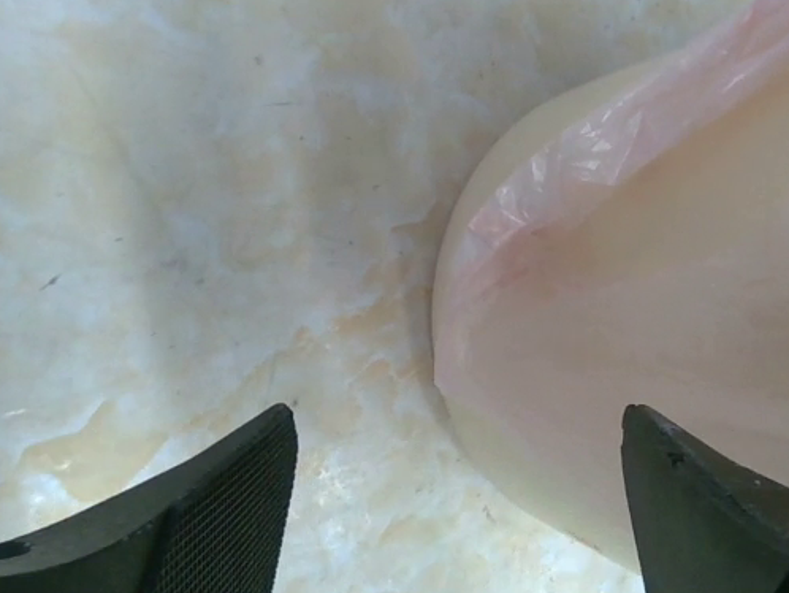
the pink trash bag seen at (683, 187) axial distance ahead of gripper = 5 cm
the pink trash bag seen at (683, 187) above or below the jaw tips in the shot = Above
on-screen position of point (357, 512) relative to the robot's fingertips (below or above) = Below
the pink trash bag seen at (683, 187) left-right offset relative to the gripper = Right: 5 cm
